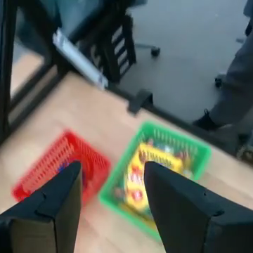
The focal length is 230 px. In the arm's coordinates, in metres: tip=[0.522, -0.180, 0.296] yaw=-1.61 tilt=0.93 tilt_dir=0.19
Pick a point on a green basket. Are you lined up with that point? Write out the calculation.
Green basket: pixel (186, 143)
Going straight down, the gripper lands at: (157, 235)
Gap right in the image: about 0.064 m
Gap up in the image: about 0.121 m
Image right, in the arm's axes = (cos(yaw), sin(yaw)) = (cos(-1.61), sin(-1.61)) = (-0.039, -0.999)
Image up, in the arm's axes = (-sin(yaw), cos(yaw)) = (0.999, -0.039)
Move = gap right * image right + gap up * image up = 0.064 * (-0.039, -0.999) + 0.121 * (0.999, -0.039) = (0.118, -0.069) m
New position = tip + move = (0.522, -0.180) + (0.118, -0.069) = (0.640, -0.249) m
Distance to move = sqrt(0.118^2 + (-0.069)^2) = 0.137 m
Lined up (within 0.02 m)? 0.137 >= 0.02, so no
